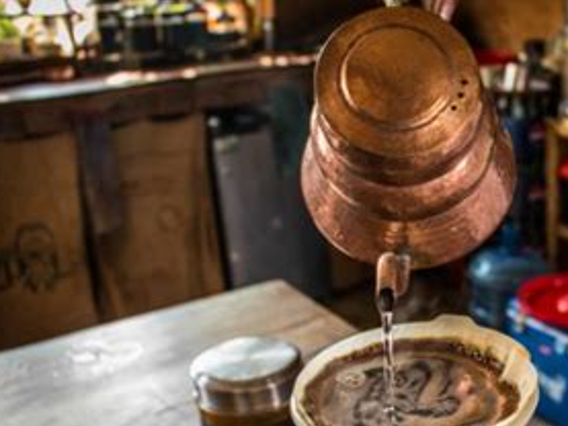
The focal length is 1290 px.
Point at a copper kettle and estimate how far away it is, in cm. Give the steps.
Location: (404, 142)
Edges: (382, 9), (425, 267)
Size in the image = sqrt((425 - 382)^2 + (267 - 9)^2) = 262 px
Real size: about 19.2 cm
Distance = focal length * real size / size in the image = 1290 * 19.2 / 262 = 94.5 cm
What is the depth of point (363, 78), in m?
0.93
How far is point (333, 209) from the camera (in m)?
0.97
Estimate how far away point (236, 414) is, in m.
1.08
